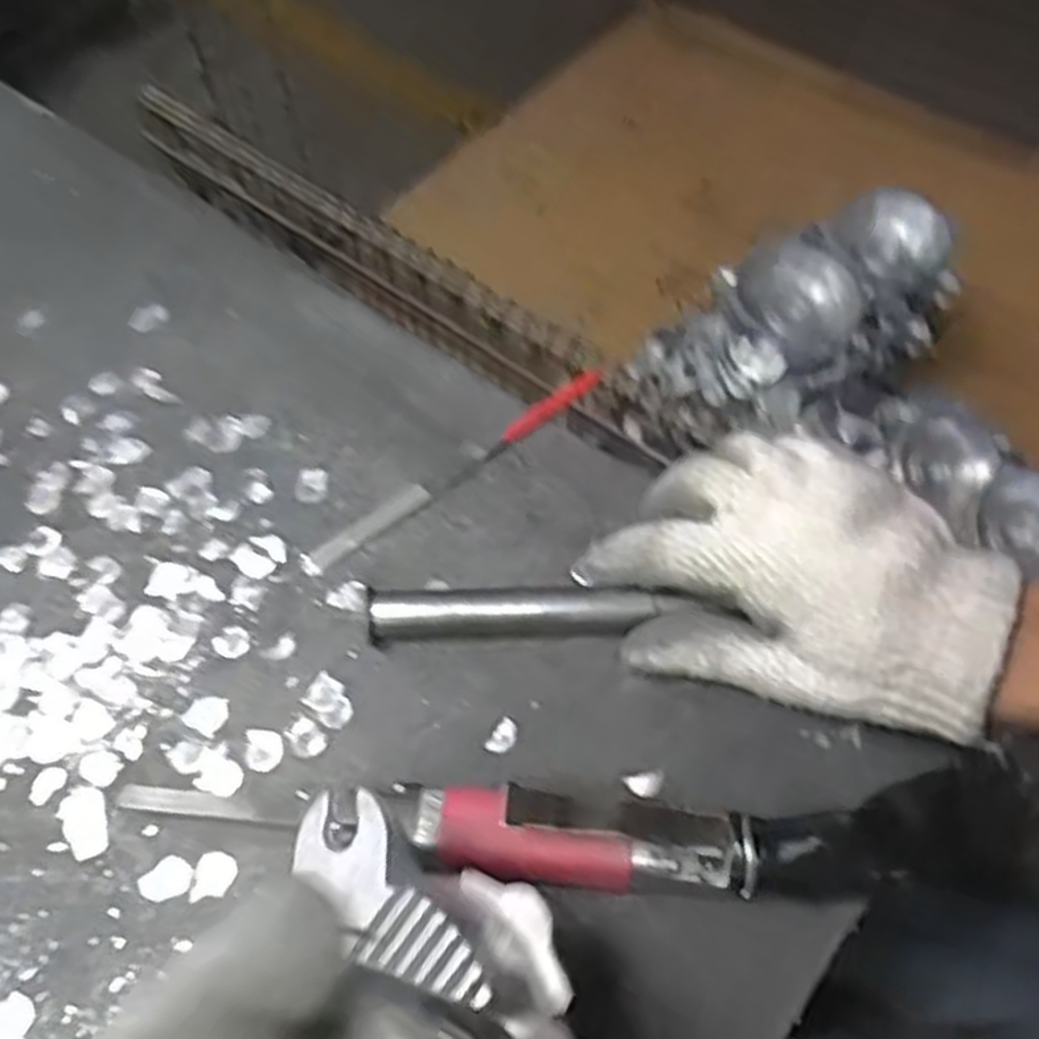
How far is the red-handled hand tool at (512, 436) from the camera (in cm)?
47.4
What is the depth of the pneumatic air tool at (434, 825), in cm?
36.8
